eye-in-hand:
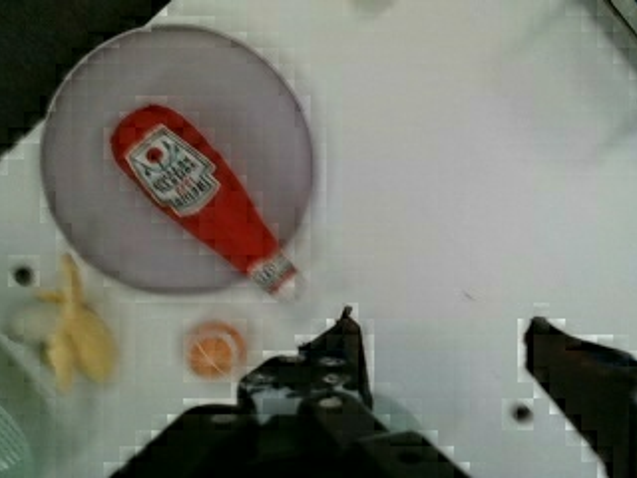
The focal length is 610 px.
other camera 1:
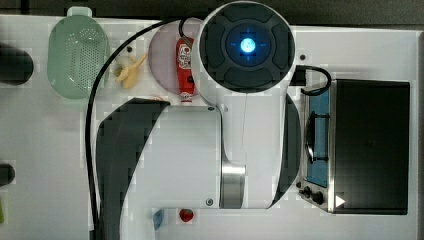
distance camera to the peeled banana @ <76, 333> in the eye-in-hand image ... 22 inches
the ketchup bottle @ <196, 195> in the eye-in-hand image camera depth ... 22 inches
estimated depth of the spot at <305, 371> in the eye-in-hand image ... 5 inches
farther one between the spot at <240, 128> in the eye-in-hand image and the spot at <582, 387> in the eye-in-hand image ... the spot at <240, 128> in the eye-in-hand image
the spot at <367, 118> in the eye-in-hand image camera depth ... 23 inches
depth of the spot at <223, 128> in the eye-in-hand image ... 22 inches
